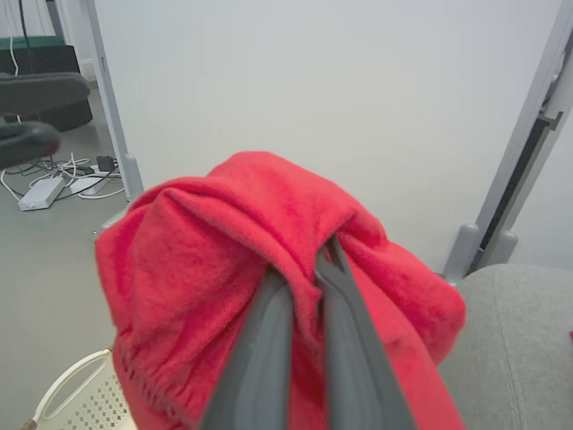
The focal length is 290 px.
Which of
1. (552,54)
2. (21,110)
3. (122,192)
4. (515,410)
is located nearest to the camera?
(21,110)

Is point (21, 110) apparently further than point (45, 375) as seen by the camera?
No

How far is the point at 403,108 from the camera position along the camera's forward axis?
0.57 meters

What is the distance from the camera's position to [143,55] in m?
0.73

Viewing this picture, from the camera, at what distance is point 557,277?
1.117ft

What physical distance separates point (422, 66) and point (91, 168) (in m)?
1.39

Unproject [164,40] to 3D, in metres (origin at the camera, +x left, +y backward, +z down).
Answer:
(0.284, -0.694, -0.406)

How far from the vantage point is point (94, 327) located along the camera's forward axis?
2.257 feet

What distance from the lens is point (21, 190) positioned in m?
1.23

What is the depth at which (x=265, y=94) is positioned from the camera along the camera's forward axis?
0.67m

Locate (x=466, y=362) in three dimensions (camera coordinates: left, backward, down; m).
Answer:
(-0.193, -0.297, 0.159)

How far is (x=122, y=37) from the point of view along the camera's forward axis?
732mm

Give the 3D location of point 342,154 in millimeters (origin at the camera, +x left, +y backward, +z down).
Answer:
(-129, -667, -138)

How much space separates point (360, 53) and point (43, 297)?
3.064ft

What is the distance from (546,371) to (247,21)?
2.374ft

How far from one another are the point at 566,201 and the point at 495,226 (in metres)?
0.14

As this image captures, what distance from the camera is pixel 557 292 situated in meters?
0.31

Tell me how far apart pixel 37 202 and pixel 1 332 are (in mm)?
600

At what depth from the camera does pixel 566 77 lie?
1.456ft

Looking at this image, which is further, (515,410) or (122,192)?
(122,192)

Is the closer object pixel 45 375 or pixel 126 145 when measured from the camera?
pixel 45 375

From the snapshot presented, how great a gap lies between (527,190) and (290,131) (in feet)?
1.72

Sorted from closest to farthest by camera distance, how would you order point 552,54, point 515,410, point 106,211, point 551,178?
1. point 515,410
2. point 552,54
3. point 551,178
4. point 106,211
